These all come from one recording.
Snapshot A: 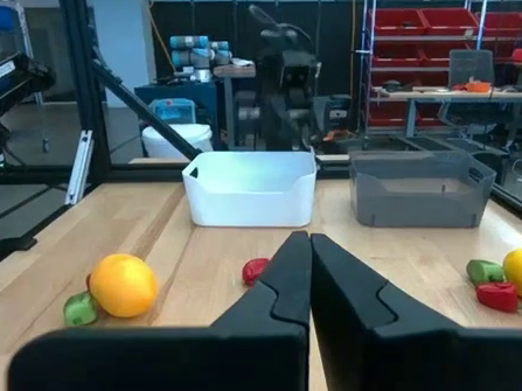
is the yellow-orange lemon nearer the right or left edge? Left
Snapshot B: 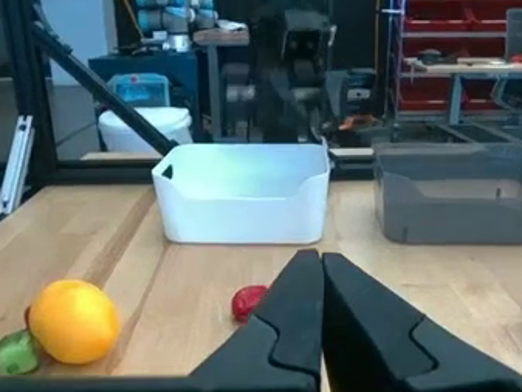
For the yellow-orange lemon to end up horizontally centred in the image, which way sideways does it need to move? Right
